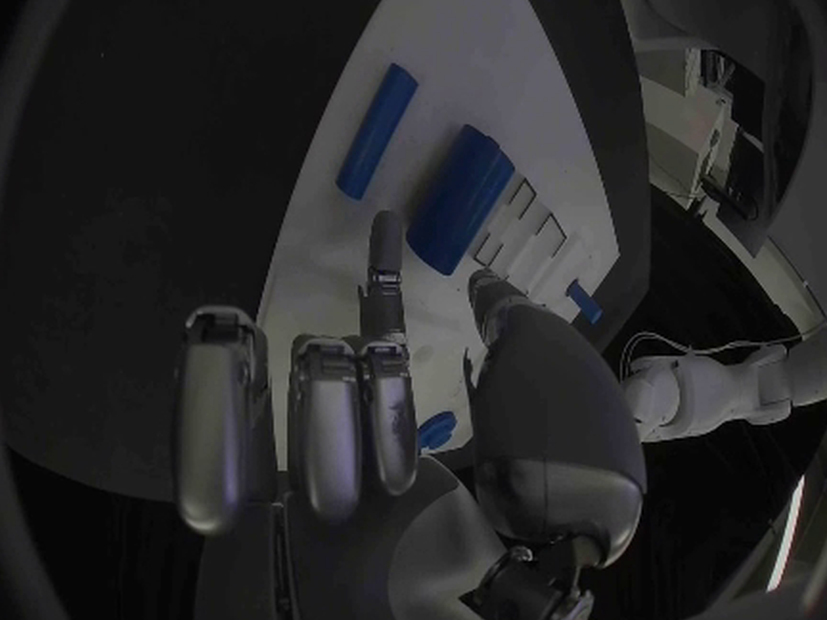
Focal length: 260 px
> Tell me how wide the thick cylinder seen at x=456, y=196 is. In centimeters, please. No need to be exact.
That'd be about 3 cm.
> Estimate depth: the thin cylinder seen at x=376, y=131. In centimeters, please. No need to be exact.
Depth: 10 cm.
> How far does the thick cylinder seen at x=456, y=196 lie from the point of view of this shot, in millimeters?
Estimated at 119 mm.
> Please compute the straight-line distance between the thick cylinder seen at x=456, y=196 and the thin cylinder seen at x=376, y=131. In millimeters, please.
They're about 45 mm apart.
